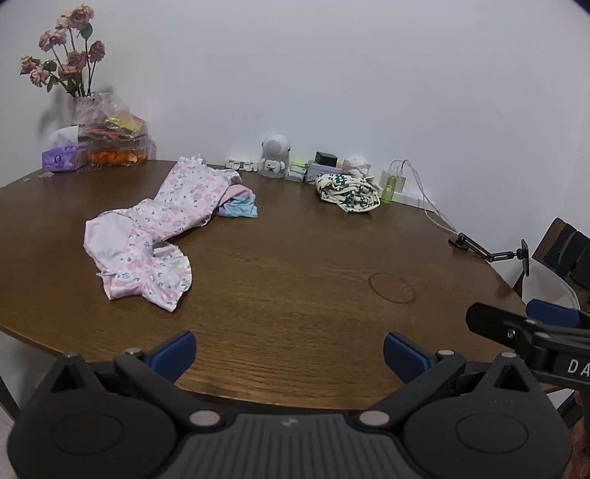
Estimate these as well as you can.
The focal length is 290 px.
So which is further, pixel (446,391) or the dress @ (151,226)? the dress @ (151,226)
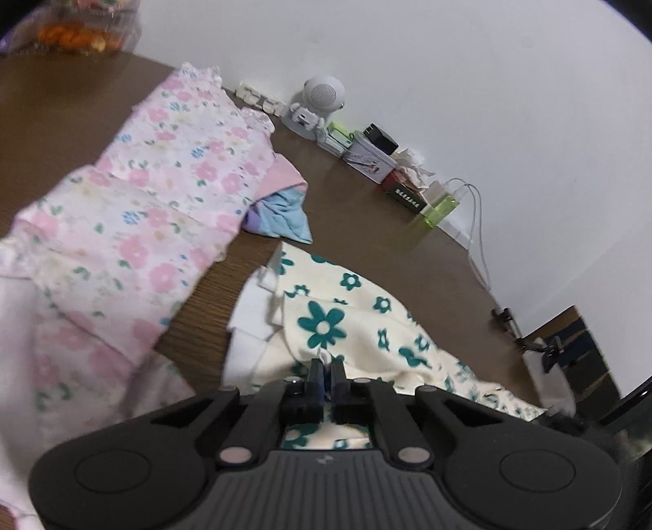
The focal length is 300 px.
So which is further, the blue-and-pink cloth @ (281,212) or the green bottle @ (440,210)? the green bottle
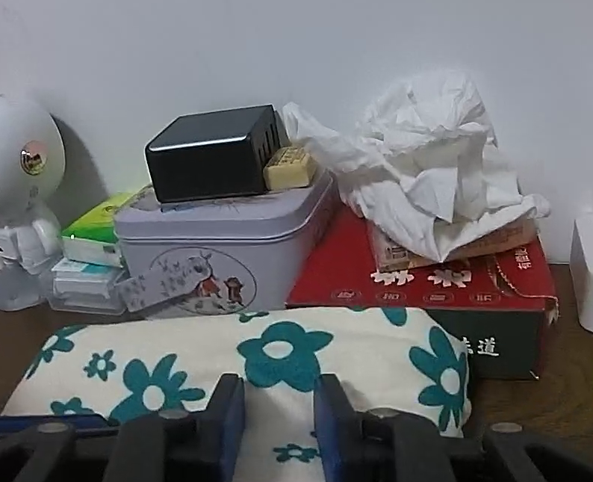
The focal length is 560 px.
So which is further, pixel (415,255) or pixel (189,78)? pixel (189,78)
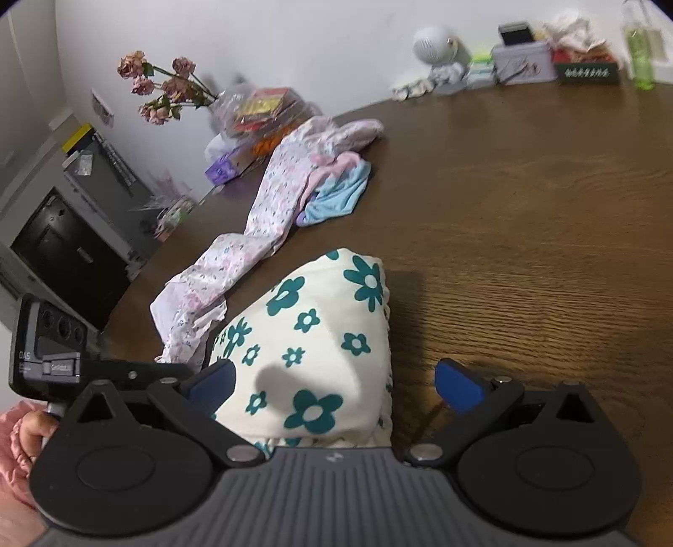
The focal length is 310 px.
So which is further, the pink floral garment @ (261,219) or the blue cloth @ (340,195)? the pink floral garment
